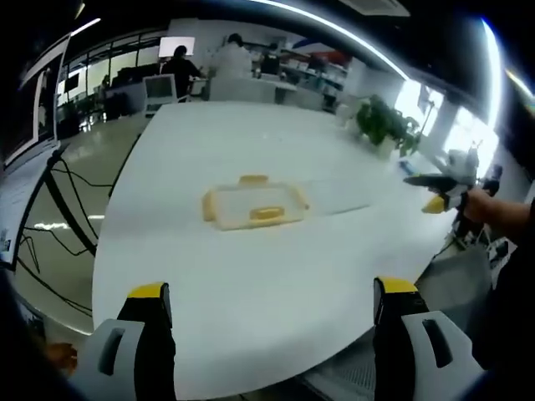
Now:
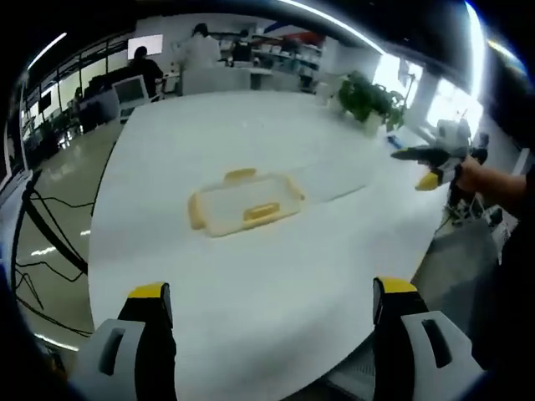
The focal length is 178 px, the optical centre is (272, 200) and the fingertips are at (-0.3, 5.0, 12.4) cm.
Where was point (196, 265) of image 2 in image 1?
[202, 252]
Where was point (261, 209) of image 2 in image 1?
[267, 210]
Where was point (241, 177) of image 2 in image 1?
[254, 182]
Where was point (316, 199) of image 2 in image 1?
[321, 211]
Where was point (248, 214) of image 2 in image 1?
[255, 213]
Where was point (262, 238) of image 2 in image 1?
[266, 238]
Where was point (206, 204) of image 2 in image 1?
[219, 201]
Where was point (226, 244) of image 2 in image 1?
[232, 239]
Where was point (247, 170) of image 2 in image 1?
[260, 177]
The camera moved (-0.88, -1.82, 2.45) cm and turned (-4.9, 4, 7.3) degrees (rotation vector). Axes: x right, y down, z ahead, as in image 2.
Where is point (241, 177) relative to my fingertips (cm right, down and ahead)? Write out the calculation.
Same point in image 1: (254, 182)
Lens distortion: small
With the camera's turn undone = (254, 182) rotated by (4.9, -4, -7.3) degrees = (238, 170)
Shift in y = 170 - 177 = -7 px, too small to triangulate
Depth: about 33.3 cm
Right of the camera: about -6.0 cm
Down from the camera: about -4.4 cm
Offset = (right, down, depth) - fingertips = (-6.0, -4.4, 33.3) - (-0.3, 5.0, 12.4) = (-5.7, -9.4, 20.9) cm
Is that point where the fingertips would close? no
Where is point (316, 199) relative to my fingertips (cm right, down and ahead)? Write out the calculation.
Same point in image 1: (321, 211)
Lens distortion: small
With the camera's turn undone = (321, 211) rotated by (4.9, -4, -7.3) degrees = (308, 190)
Shift in y = 190 - 199 = -9 px, too small to triangulate
Depth: about 34.7 cm
Right of the camera: about 8.7 cm
Down from the camera: about -0.3 cm
Offset = (right, down, depth) - fingertips = (8.7, -0.3, 34.7) - (-0.3, 5.0, 12.4) = (9.0, -5.3, 22.3) cm
Is that point where the fingertips would close? no
